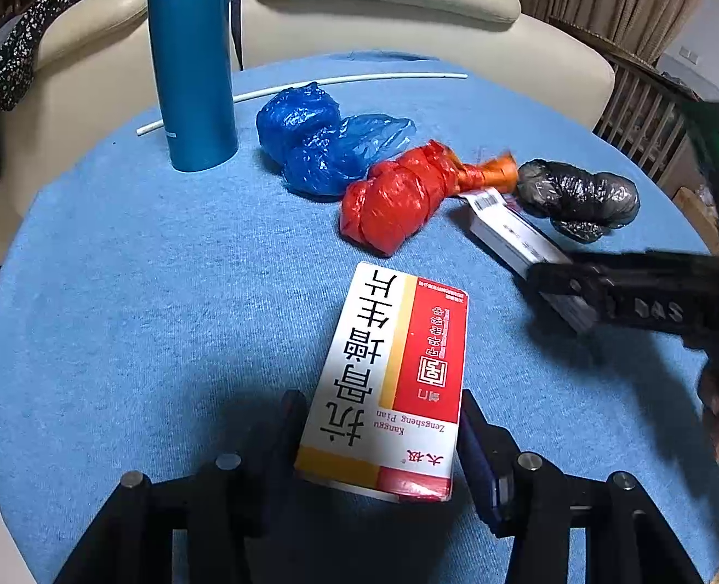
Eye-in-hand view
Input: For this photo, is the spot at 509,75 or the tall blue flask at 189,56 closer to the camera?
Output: the tall blue flask at 189,56
